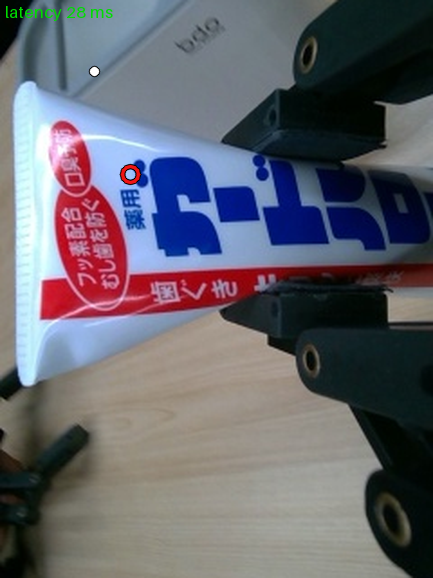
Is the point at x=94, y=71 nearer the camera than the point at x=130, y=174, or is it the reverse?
The point at x=130, y=174.
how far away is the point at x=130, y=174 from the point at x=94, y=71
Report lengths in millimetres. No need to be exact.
Approximately 120 millimetres.
